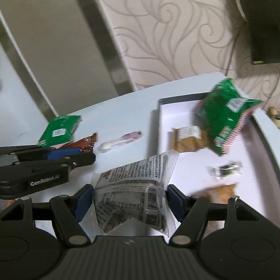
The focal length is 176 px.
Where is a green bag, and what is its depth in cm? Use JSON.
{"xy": [223, 117], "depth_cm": 22.8}
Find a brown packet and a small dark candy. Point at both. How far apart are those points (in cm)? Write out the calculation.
Brown packet: pixel (189, 138), depth: about 26.1 cm
Small dark candy: pixel (227, 169), depth: about 22.2 cm
Gap across the image: about 6.6 cm
Depth gap = 26.1 - 22.2 = 3.9 cm
Total distance = sqrt(gap across the image^2 + depth gap^2) = sqrt(6.6^2 + 3.9^2) = 7.7 cm
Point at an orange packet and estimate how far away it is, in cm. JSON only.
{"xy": [221, 194], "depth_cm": 16.7}
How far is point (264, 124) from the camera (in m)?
0.257
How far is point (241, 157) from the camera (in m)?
0.231
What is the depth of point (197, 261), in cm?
4.3
